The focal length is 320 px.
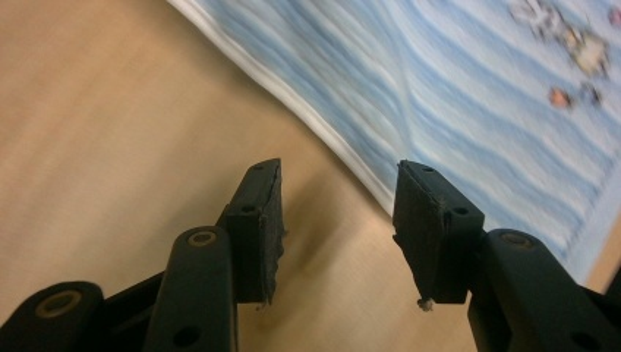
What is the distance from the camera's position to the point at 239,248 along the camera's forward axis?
0.245 feet

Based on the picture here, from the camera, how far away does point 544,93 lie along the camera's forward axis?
0.163m

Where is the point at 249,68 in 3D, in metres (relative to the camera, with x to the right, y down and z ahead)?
(-0.027, -0.049, 0.143)

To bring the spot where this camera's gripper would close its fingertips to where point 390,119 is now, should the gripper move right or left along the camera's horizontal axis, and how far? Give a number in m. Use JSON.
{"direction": "right", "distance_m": 0.028}

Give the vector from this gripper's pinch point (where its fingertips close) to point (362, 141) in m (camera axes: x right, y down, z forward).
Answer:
(0.015, -0.024, 0.035)

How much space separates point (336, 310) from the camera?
141 mm

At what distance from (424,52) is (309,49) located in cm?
5.8

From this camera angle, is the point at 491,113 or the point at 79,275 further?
the point at 491,113

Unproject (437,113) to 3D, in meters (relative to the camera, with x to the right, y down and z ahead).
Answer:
(0.062, -0.031, 0.156)

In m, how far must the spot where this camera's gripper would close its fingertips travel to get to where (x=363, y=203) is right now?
0.037

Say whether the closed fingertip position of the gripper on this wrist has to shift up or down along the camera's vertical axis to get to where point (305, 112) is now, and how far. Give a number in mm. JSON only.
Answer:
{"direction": "up", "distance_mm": 37}

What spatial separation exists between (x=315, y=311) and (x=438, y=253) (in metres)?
0.083

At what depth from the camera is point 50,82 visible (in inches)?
5.35

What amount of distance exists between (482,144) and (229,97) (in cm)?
12.4

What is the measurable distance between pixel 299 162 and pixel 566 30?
0.160 m

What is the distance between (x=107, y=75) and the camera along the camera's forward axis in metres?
0.139

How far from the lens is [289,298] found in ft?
0.457

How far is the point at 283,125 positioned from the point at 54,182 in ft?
0.326

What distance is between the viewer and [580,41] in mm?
168

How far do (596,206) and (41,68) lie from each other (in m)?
0.271

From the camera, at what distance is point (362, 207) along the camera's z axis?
14.7cm

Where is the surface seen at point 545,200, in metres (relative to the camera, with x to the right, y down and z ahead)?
(0.118, 0.012, 0.158)

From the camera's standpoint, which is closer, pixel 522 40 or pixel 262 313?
pixel 262 313

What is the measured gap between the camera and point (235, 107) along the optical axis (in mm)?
144
